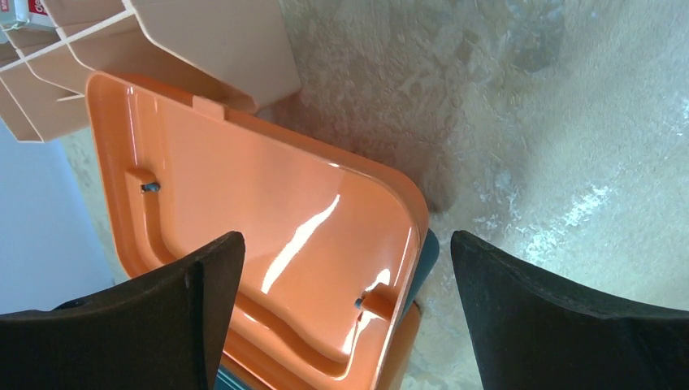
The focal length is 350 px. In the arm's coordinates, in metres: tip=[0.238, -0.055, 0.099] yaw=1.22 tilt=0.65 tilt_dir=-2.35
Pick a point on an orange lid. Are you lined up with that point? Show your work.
Orange lid: pixel (209, 172)
Where the gripper would land, going straight down: (368, 215)
Offset right in the picture ≈ -0.111 m
Offset up in the picture ≈ -0.013 m (as if seen from straight overhead; perspective puts the point's pixel above the landing spot)
Picture right, in the arm's axes = (cos(yaw), sin(yaw)) = (cos(1.22), sin(1.22)) = (0.344, 0.939)
Picture up, in the arm's axes = (-sin(yaw), cos(yaw)) = (-0.939, 0.344)
Move = offset right × picture right + offset up × picture up = -0.111 × (0.344, 0.939) + (-0.013) × (-0.939, 0.344) = (-0.026, -0.109) m
New position = tip + move = (0.238, -0.055) + (-0.026, -0.109) = (0.212, -0.164) m
Length of the move = √((-0.026)² + (-0.109)²) = 0.112 m
Lined up (within 0.02 m)? 0.112 ≥ 0.02, so no
